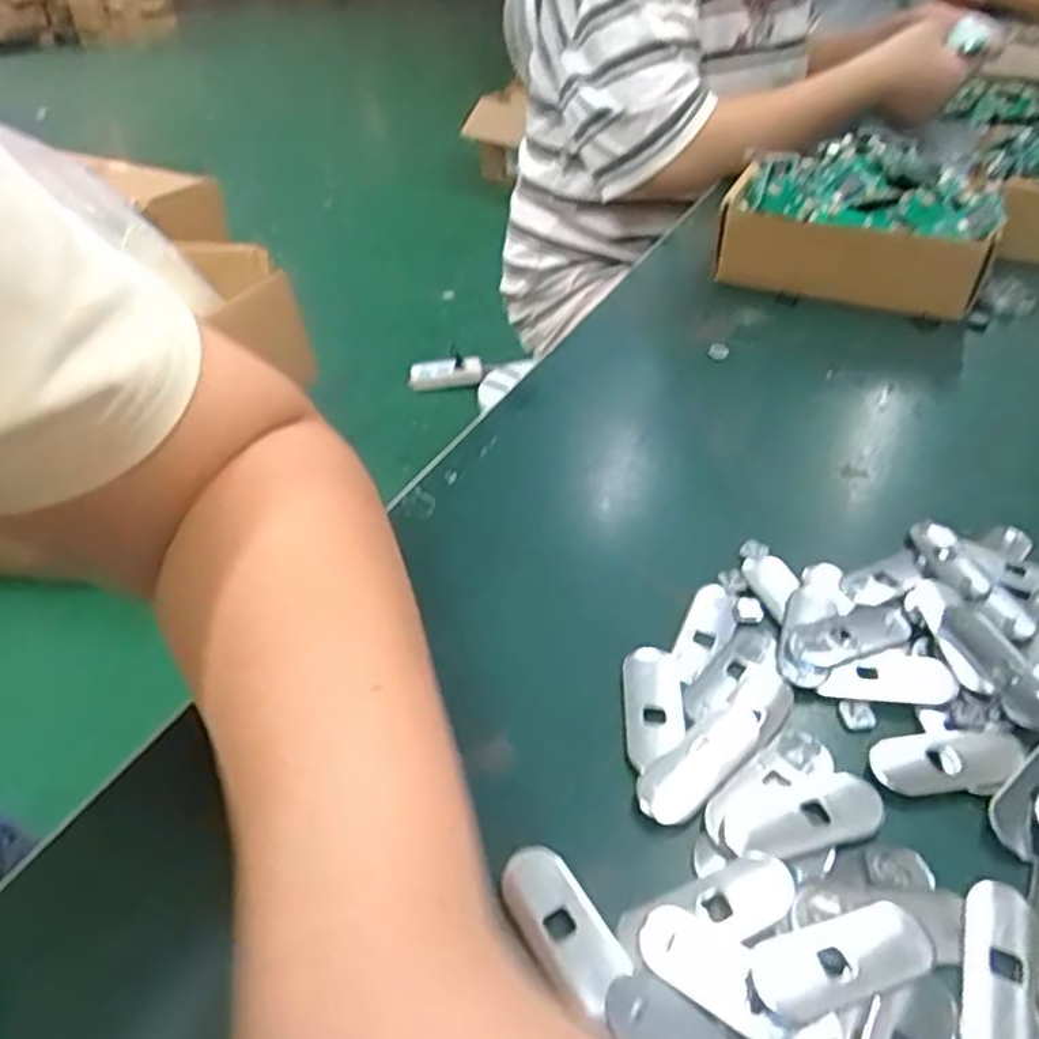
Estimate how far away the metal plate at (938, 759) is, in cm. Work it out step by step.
Edges: (868, 763), (1023, 761)
True size ~ 4.8 cm
Apparent size = sqrt((1023 - 868)**2 + (763 - 761)**2) = 155 px
Focal length ~ 780 px
Depth = focal length * true size / apparent size = 780 * 4.8 / 155 = 24.2 cm
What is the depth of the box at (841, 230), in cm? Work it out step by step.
Edges: (725, 196), (998, 241)
True size ~ 18.8 cm
Apparent size = sqrt((998 - 725)**2 + (241 - 196)**2) = 277 px
Depth = focal length * true size / apparent size = 780 * 18.8 / 277 = 52.9 cm
